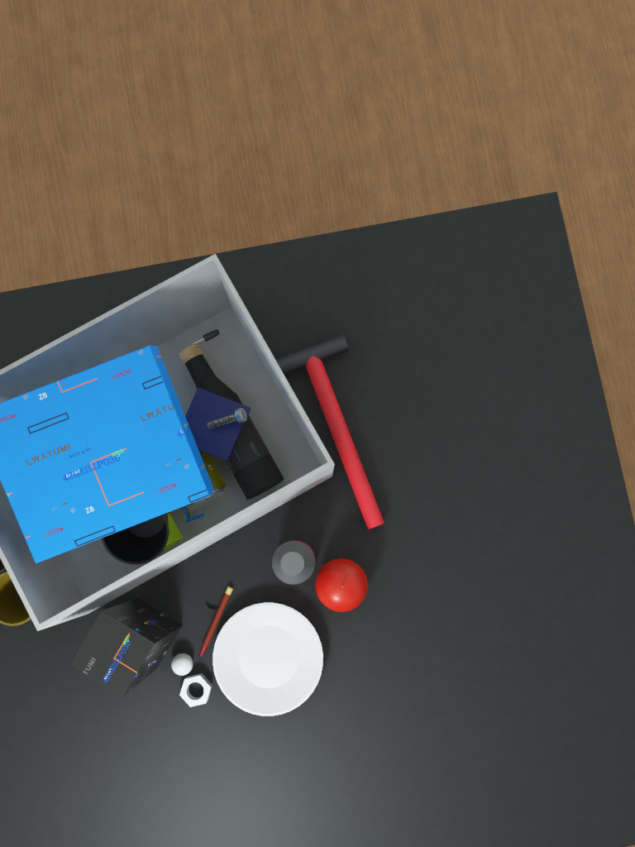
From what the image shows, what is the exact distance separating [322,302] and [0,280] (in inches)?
48.97

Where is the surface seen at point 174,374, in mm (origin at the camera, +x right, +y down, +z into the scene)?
(-210, -73, 1265)

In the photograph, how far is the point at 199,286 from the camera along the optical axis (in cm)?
112.6

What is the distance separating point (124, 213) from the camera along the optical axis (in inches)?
87.41

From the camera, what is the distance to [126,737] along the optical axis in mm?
1202

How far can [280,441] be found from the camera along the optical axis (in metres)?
1.25

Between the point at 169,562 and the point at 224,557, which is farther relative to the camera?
the point at 224,557

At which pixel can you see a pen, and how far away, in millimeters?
[216,619], 1214 millimeters

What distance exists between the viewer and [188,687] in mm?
1202

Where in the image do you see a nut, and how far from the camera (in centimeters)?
(188, 696), 119.2 centimeters

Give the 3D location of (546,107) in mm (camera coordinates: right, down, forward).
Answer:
(600, -828, 2254)

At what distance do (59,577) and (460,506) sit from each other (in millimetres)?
570

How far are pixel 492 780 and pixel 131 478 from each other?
2.150 feet

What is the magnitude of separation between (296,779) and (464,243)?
0.81m

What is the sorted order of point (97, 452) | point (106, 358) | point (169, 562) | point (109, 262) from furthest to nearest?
point (109, 262) > point (106, 358) > point (169, 562) > point (97, 452)

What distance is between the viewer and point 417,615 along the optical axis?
48.11 inches

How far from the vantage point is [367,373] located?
4.158 feet

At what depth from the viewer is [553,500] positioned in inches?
48.91

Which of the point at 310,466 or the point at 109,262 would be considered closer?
the point at 310,466
